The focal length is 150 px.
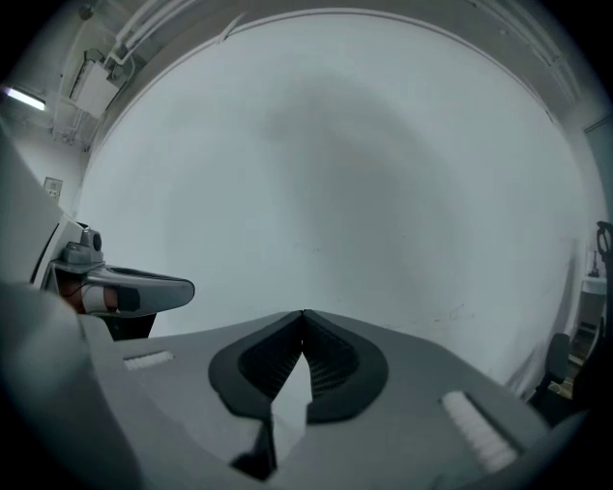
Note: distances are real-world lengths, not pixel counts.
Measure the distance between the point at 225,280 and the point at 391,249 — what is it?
0.855 feet

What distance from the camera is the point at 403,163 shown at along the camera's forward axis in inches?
7.19

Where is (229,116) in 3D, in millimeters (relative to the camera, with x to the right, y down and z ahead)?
(-158, -264, 220)

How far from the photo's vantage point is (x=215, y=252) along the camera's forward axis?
222mm

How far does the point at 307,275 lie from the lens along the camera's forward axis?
20.8 cm

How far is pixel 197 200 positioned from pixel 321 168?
0.226 meters

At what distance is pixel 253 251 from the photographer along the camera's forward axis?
0.703 ft

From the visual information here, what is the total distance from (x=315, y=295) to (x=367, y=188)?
0.172 m

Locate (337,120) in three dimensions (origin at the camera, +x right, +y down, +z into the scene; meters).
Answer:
(0.052, -0.205, 0.193)

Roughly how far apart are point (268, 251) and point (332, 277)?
0.328ft

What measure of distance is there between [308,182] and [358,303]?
0.633ft

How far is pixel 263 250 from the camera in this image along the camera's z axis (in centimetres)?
21.2

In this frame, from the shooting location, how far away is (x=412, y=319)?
18.9 cm

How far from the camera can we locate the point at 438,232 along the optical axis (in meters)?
0.177

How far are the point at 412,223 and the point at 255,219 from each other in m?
0.232

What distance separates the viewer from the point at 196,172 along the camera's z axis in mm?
228

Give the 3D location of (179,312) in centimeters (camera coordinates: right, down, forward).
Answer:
(-27.2, 14.7, 24.0)

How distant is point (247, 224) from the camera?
0.214 meters
